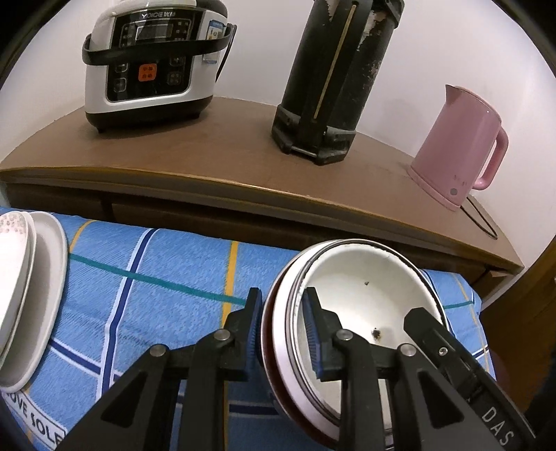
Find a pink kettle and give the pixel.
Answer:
(458,149)

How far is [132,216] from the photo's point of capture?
187mm

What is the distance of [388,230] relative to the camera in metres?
0.210

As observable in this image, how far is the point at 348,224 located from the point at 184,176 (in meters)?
0.159

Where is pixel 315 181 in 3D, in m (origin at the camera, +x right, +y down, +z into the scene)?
(0.035, -0.057, 0.209)

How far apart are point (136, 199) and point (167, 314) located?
0.410ft

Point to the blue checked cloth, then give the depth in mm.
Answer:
(156, 277), 139 mm

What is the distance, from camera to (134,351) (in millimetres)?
98

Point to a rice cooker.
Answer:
(149, 66)

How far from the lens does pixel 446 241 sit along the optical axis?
8.99 inches

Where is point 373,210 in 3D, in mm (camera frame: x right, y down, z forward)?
(96, -29, 203)

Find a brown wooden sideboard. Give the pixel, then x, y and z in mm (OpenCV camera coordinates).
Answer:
(226, 166), at (-50, -67, 187)

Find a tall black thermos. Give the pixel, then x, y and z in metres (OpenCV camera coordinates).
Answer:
[330, 80], at (0.051, -0.159, 0.167)

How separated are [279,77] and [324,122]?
1.081ft

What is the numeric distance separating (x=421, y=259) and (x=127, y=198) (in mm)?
368

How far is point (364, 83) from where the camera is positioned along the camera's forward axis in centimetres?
18.6

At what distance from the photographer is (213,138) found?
0.751 ft

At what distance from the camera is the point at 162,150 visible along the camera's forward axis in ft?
0.608

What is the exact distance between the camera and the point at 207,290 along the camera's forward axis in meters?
0.147

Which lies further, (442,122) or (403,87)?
(403,87)

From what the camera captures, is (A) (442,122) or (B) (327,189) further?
(A) (442,122)

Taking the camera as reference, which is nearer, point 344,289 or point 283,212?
point 344,289
